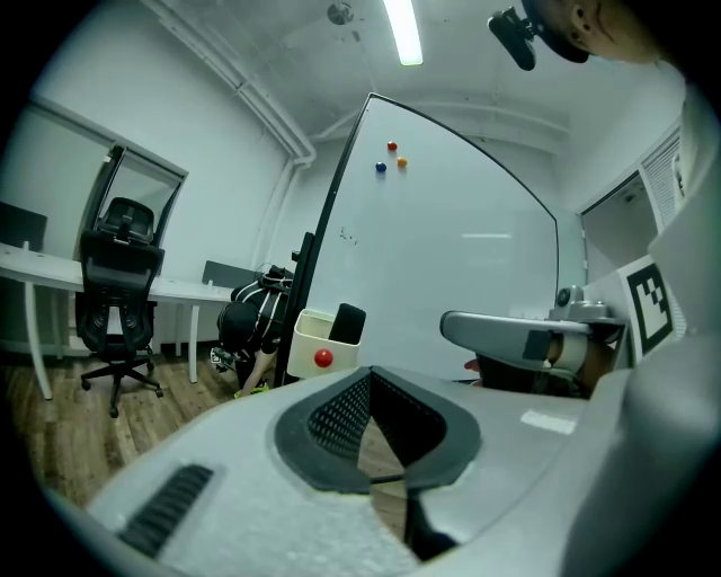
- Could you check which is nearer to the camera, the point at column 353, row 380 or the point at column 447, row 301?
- the point at column 353, row 380
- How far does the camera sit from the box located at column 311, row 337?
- 27.1 centimetres
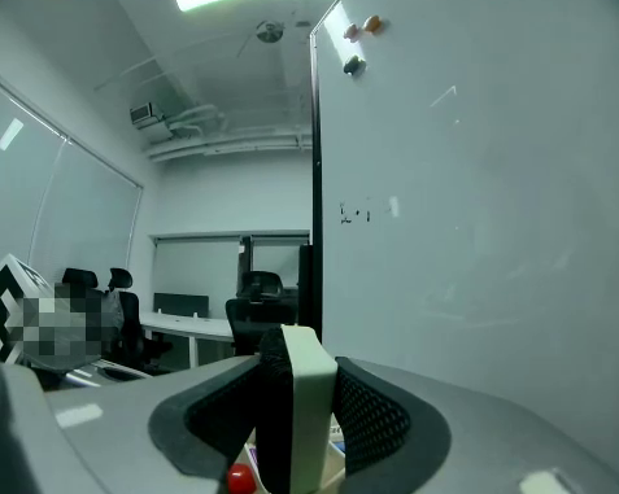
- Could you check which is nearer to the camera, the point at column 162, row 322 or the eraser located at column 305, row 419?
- the eraser located at column 305, row 419
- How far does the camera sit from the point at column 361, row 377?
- 7.2 centimetres
